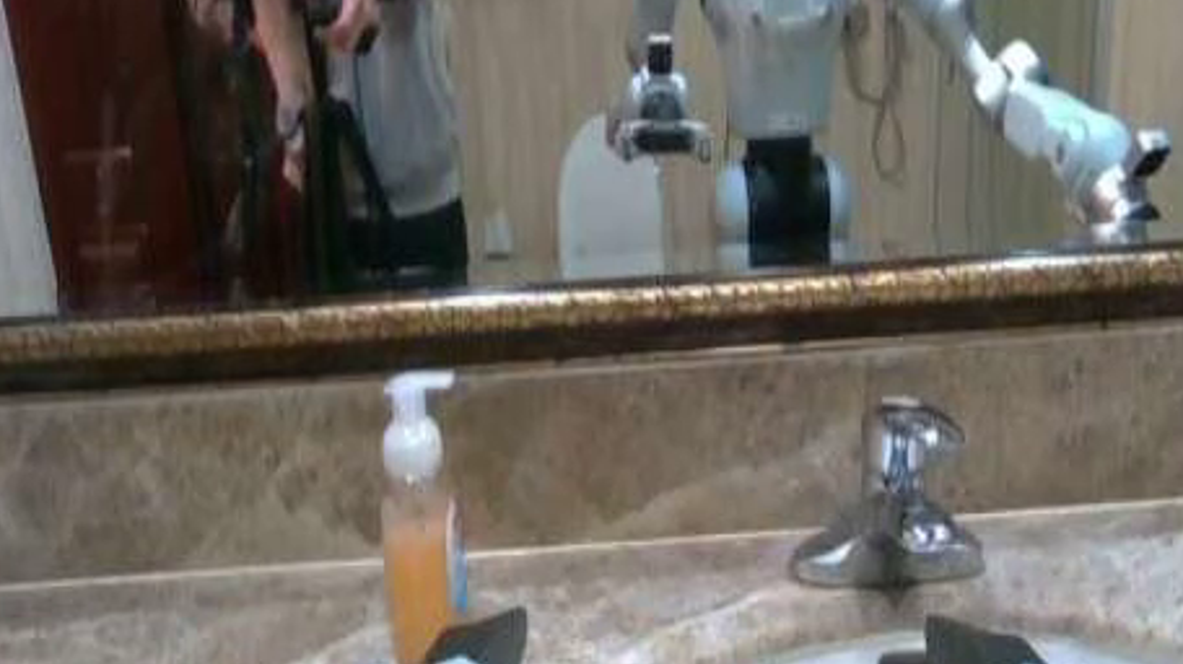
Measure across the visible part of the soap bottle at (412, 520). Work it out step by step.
Physical size: about 5.0 cm
Endpoints: (383, 522), (459, 517)
Apparent size = sqrt((459 - 383)^2 + (522 - 517)^2) = 76 px
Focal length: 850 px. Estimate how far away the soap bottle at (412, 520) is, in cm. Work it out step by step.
Depth = focal length * physical size / apparent size = 850 * 5.0 / 76 = 55.9 cm
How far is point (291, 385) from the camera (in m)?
0.643
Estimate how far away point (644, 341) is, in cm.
69.0
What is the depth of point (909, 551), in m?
0.663
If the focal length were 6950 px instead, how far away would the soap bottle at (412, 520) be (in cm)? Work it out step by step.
Depth = focal length * physical size / apparent size = 6950 * 5.0 / 76 = 457.2 cm
